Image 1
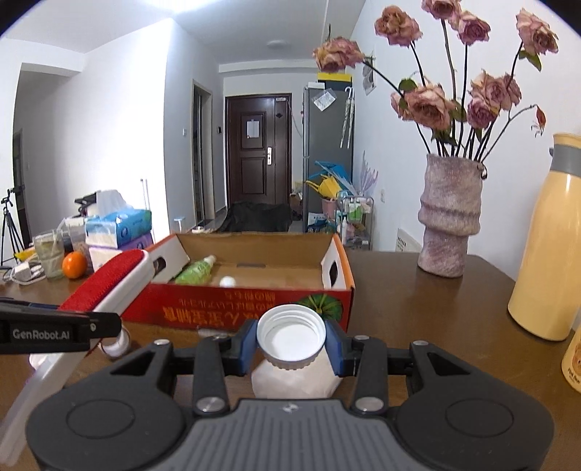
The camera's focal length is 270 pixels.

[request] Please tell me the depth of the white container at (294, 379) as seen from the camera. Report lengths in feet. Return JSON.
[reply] {"value_ft": 0.7}
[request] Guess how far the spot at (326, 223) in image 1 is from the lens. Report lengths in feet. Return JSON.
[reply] {"value_ft": 9.2}
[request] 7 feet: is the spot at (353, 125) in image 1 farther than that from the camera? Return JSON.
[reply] {"value": true}
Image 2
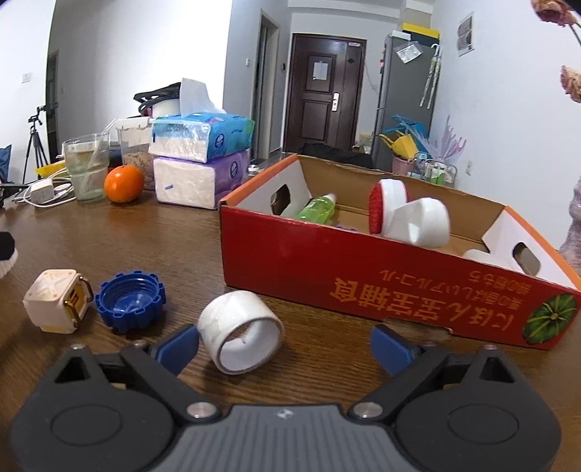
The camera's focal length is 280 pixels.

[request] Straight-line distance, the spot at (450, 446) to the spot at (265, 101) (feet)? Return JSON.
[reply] {"value_ft": 13.6}
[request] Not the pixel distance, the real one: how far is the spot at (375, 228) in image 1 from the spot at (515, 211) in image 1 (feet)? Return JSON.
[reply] {"value_ft": 4.9}
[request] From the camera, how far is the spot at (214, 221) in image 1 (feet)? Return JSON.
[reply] {"value_ft": 12.7}
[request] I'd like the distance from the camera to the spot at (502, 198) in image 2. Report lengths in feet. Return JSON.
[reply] {"value_ft": 3.6}
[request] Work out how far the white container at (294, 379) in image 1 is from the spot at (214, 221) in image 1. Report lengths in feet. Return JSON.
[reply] {"value_ft": 12.8}
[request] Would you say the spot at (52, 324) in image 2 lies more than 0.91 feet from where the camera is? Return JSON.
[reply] {"value": false}
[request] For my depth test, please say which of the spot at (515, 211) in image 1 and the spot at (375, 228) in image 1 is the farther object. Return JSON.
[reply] {"value": "spot at (375, 228) in image 1"}
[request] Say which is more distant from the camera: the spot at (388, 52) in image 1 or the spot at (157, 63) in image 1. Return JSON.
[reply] {"value": "spot at (157, 63) in image 1"}
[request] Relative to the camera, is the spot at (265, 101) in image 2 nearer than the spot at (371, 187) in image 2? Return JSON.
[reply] {"value": false}
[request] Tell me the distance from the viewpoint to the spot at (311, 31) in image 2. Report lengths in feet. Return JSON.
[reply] {"value_ft": 12.2}
